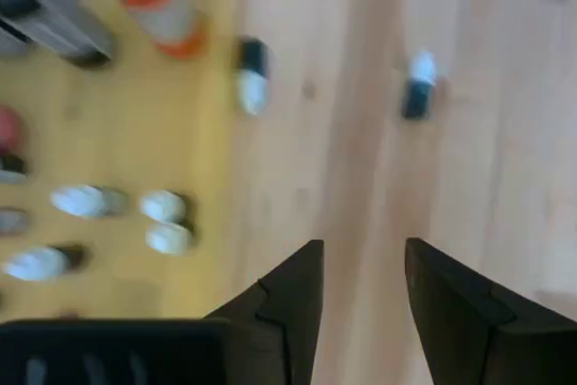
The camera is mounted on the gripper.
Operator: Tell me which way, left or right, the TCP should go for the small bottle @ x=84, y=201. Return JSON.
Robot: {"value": "left"}
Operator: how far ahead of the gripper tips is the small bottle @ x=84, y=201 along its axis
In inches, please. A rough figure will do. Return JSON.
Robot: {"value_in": 3}
